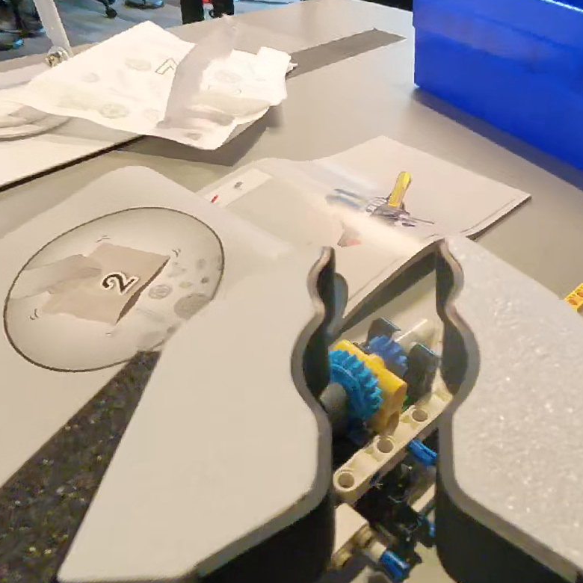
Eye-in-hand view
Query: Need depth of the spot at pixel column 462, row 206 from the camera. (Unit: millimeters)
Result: About 360 mm
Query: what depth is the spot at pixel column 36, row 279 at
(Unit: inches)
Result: About 10.2 in
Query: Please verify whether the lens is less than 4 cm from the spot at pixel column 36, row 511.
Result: No
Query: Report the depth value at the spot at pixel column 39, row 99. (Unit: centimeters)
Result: About 42.5 cm
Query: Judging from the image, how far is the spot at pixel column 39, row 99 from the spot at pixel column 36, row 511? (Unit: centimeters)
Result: About 40.2 cm
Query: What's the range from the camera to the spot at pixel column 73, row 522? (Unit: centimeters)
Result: About 7.4 cm
